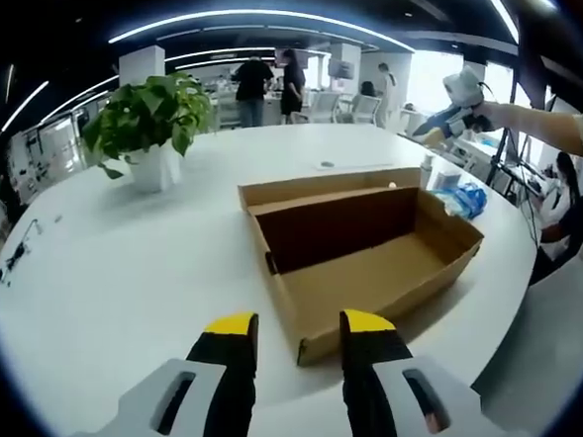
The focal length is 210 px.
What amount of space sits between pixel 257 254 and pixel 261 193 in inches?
5.47

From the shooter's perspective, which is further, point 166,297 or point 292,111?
point 292,111

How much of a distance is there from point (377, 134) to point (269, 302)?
1069 mm

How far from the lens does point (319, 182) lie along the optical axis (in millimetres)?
424

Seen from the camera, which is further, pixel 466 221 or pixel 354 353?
pixel 466 221

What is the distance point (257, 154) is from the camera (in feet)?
2.15

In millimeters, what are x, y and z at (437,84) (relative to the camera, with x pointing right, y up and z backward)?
(3453, 3239, -3290)

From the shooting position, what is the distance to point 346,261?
0.30 metres

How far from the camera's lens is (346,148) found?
737 millimetres

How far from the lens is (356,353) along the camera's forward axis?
68 mm

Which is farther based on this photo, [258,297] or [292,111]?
[292,111]

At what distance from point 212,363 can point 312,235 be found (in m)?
0.23

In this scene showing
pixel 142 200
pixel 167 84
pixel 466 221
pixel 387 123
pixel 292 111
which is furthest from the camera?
pixel 387 123

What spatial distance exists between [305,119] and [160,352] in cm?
271.9

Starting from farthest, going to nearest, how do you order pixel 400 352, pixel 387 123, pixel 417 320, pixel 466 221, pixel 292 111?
1. pixel 387 123
2. pixel 292 111
3. pixel 466 221
4. pixel 417 320
5. pixel 400 352

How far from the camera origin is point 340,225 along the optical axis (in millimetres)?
290

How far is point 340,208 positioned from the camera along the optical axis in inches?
10.87

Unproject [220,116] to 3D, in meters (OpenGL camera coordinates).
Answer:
(-1.055, 1.497, -2.682)

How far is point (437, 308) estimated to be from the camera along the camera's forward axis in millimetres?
219

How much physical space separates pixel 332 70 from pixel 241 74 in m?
1.73

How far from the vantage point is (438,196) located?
1.314 feet

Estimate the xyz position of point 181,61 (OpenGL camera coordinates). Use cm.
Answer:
(-322.2, 451.1, -412.4)

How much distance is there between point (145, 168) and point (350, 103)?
310.0 centimetres
